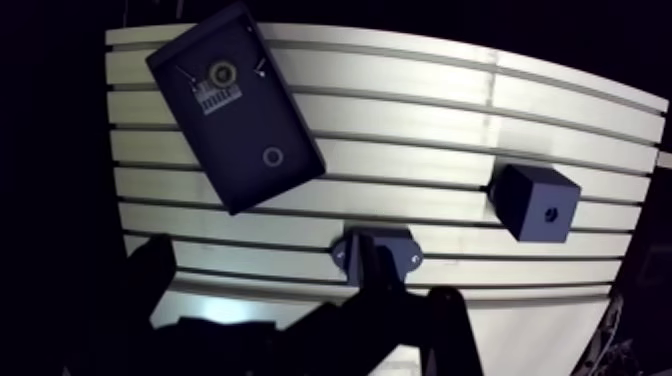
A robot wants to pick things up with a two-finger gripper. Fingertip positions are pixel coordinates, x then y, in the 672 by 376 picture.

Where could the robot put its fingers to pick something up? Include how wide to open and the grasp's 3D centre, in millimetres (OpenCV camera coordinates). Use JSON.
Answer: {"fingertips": [[220, 51], [228, 98]], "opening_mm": 54, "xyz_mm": [-119, -137, 398]}

